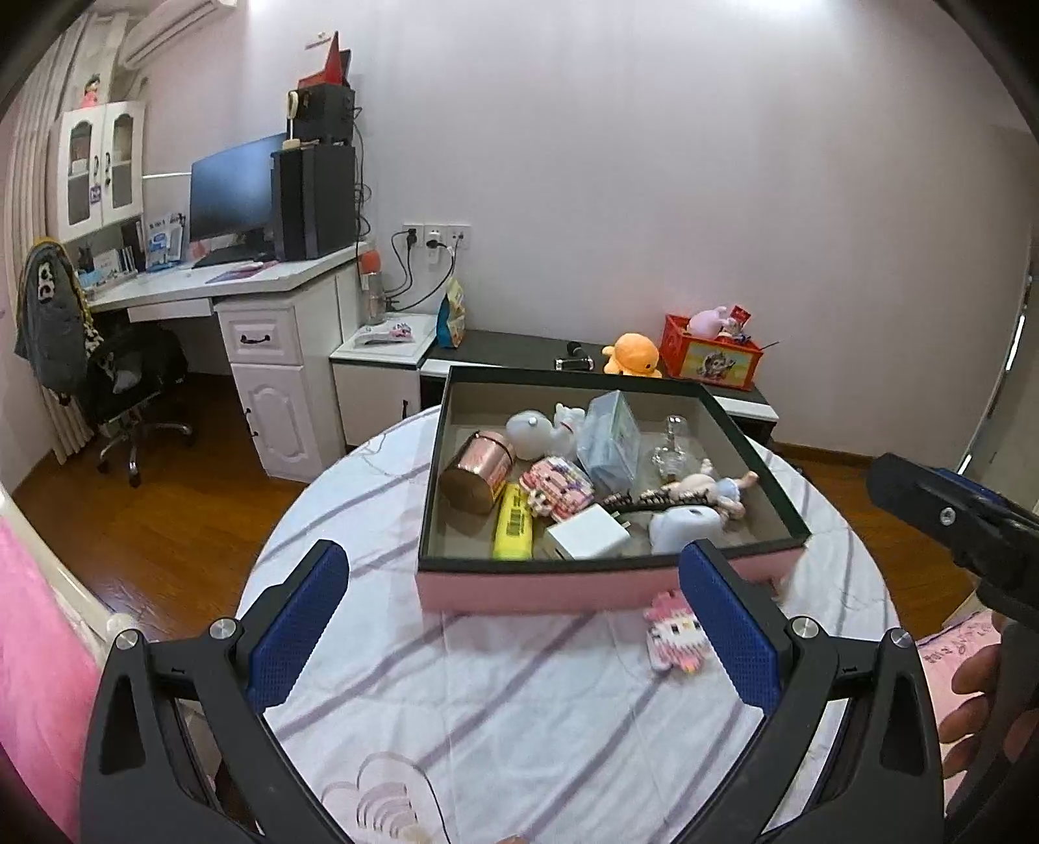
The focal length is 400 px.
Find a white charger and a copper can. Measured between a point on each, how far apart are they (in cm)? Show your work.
White charger: pixel (588, 536), depth ≈ 26.5 cm
Copper can: pixel (478, 471), depth ≈ 28.3 cm
Gap in the image plane ≈ 8.8 cm
Depth gap = 28.3 − 26.5 = 1.8 cm
Straight-line distance = √(gap in the image plane² + depth gap²) = √(8.8² + 1.8²) = 9.0 cm
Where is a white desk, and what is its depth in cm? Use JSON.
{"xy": [260, 306], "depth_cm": 89.1}
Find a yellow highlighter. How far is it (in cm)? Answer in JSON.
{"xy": [513, 523], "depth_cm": 28.0}
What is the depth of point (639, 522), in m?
0.307
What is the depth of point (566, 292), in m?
1.344
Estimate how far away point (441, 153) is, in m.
1.100
